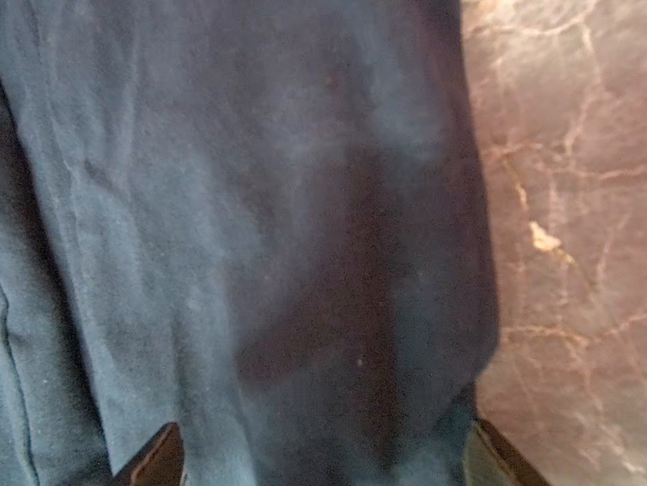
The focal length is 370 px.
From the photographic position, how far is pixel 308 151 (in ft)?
0.29

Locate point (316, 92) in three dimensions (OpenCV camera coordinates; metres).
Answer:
(-0.002, -0.033, 0.087)

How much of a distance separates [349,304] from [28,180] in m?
0.11

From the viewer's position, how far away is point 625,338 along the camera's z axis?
0.283 ft

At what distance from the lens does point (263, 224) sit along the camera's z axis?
0.09m

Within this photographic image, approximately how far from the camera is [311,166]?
9.0 cm

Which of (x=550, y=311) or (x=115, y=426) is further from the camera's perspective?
(x=115, y=426)

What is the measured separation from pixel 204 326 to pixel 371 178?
6.0 cm

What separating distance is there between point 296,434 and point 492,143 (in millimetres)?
86

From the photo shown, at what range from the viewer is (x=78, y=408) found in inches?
4.83

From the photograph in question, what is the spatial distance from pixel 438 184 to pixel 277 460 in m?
0.08

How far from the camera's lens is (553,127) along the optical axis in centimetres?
8.3

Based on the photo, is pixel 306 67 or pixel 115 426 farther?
pixel 115 426

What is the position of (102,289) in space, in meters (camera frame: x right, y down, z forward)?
(-0.065, 0.013, 0.108)

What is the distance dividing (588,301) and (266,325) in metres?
0.08

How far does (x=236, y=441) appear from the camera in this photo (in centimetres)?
10.9

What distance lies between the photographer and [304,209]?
3.61 inches

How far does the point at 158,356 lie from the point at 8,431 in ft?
0.24

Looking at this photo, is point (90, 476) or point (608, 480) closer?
point (608, 480)

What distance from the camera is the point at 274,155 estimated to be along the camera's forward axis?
0.297 feet

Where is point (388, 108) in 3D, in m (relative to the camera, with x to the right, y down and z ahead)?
(0.015, -0.029, 0.085)
